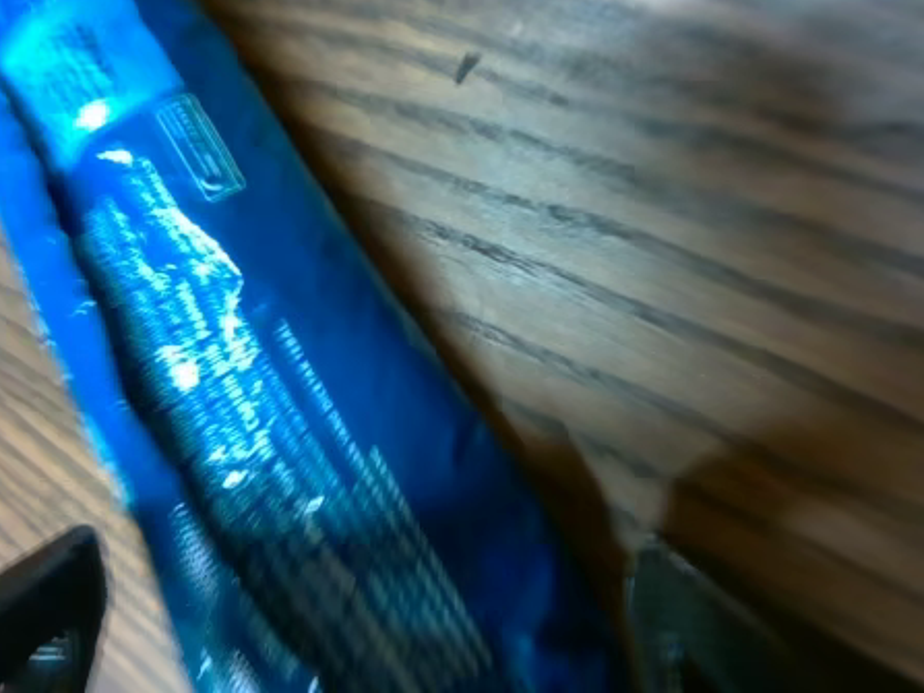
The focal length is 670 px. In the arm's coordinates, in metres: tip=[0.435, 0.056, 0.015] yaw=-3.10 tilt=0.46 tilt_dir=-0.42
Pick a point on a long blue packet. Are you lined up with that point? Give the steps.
Long blue packet: at (366, 571)
Where the gripper would land: (362, 563)
Error right in the image ≈ 0.004 m
Error up in the image ≈ 0.004 m
Image right, in the arm's axes = (cos(yaw), sin(yaw)) = (cos(-3.10), sin(-3.10)) = (-0.999, -0.042)
Image up, in the arm's axes = (-sin(yaw), cos(yaw)) = (0.042, -0.999)
Move = error right · image right + error up · image up = 0.004 · (-0.999, -0.042) + 0.004 · (0.042, -0.999) = (-0.004, -0.004) m
New position = tip + move = (0.435, 0.056) + (-0.004, -0.004) = (0.431, 0.052) m
Length of the move = √((-0.004)² + (-0.004)²) = 0.006 m
Lined up (within 0.02 m)? 0.006 < 0.02, so yes
